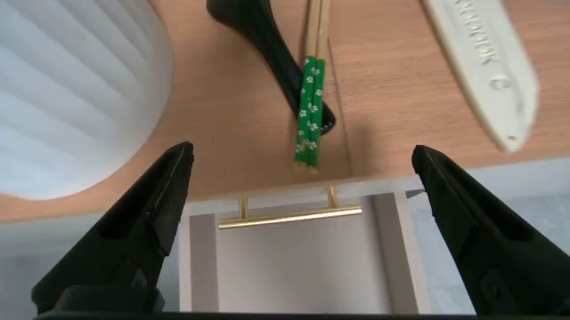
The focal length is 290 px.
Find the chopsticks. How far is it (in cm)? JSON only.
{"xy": [312, 98], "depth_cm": 19.5}
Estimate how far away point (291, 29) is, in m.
0.221
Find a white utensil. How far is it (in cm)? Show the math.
Pixel: (485, 62)
Endpoints: (458, 81), (522, 49)
Apparent span = √((522 − 458)² + (81 − 49)²) = 72 px
Real span ≈ 5.1 cm
Distance from the camera = focal length × real span / apparent span = 290 × 5.1 / 72 = 20.5 cm
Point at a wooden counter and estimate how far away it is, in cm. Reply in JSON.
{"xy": [383, 107], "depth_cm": 21.1}
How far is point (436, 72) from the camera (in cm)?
21.8
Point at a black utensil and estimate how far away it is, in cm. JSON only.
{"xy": [267, 44], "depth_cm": 20.4}
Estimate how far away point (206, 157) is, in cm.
20.7
